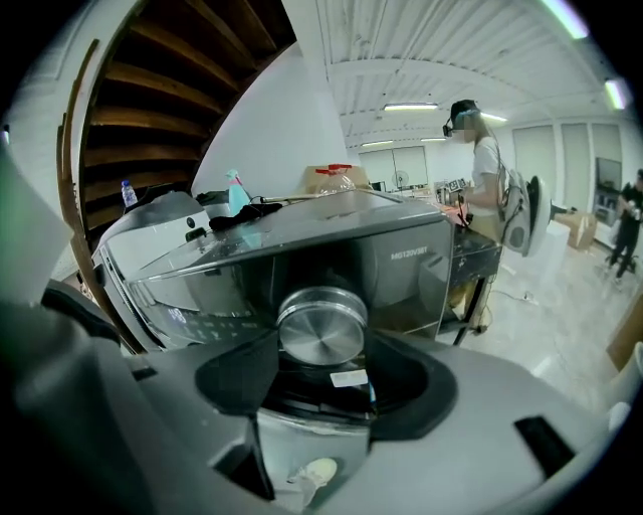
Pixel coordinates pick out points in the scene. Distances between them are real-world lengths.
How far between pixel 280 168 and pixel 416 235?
61.94 inches

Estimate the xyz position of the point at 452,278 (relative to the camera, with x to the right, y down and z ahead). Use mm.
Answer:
(543, 102, 505)

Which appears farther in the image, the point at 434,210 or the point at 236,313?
the point at 236,313

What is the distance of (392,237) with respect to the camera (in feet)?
0.288

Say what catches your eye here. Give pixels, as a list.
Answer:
- person [483,166]

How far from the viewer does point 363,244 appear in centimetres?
9.0

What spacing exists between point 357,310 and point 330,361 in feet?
0.183

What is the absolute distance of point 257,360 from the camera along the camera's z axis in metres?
0.067

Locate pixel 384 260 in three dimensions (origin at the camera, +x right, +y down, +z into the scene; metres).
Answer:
(0.041, 0.004, 0.092)

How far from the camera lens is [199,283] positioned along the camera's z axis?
107mm

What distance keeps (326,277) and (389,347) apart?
0.181 feet

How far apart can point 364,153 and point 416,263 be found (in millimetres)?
6583

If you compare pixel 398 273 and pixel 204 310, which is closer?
pixel 398 273

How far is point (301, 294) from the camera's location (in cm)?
9.7

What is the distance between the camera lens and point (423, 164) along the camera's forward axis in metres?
4.947

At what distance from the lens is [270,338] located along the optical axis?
0.082 metres

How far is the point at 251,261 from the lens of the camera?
97 millimetres

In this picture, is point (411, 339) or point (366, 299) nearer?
point (411, 339)
